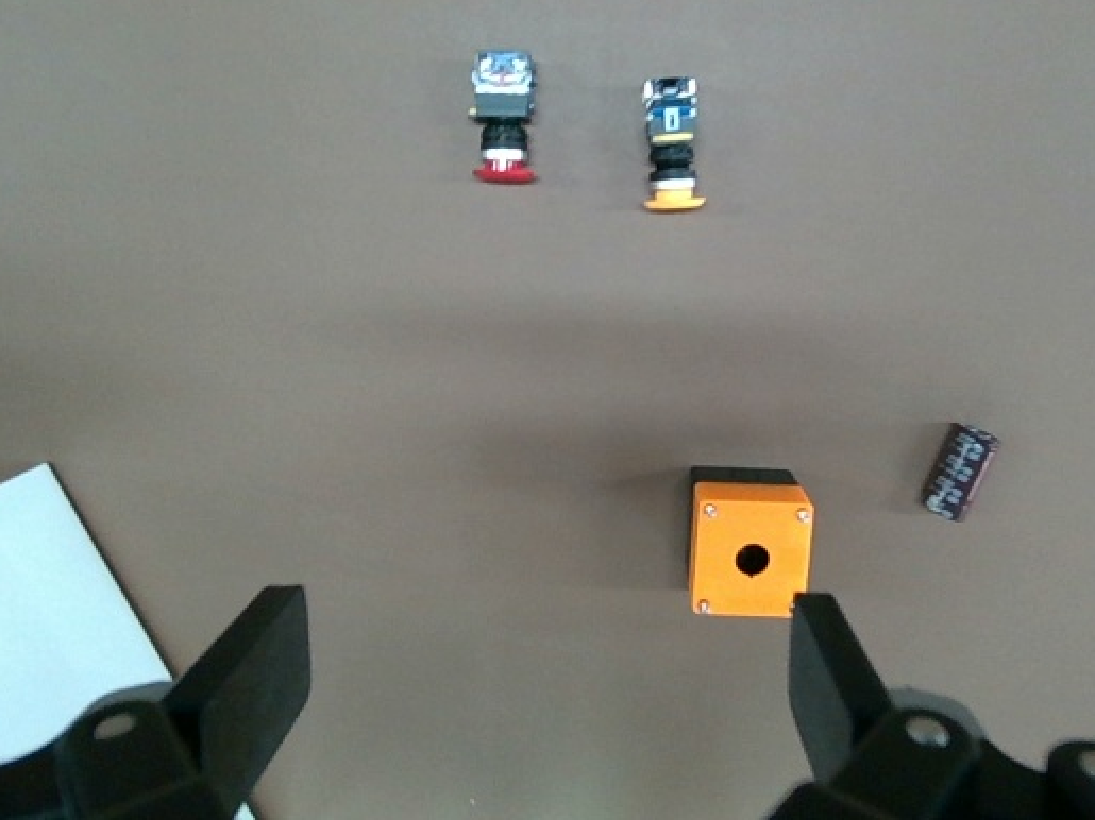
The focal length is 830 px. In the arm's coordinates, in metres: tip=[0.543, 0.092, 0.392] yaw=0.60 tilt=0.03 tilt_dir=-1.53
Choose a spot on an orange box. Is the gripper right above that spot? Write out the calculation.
Orange box: pixel (751, 544)
Where the gripper would land: (598, 319)
Offset right in the picture: about 0.096 m
Offset up in the picture: about -0.137 m
Picture right, in the arm's axes = (cos(yaw), sin(yaw)) = (cos(0.60), sin(0.60)) = (0.825, 0.565)
Picture up, in the arm's axes = (-sin(yaw), cos(yaw)) = (-0.565, 0.825)
Move = offset right * picture right + offset up * picture up = 0.096 * (0.825, 0.565) + (-0.137) * (-0.565, 0.825) = (0.157, -0.059) m
Target = tip + move = (0.543, 0.092) + (0.157, -0.059) = (0.700, 0.033) m
Distance to move = sqrt(0.157^2 + (-0.059)^2) = 0.168 m
Lined up (within 0.02 m)? 0.168 >= 0.02, so no
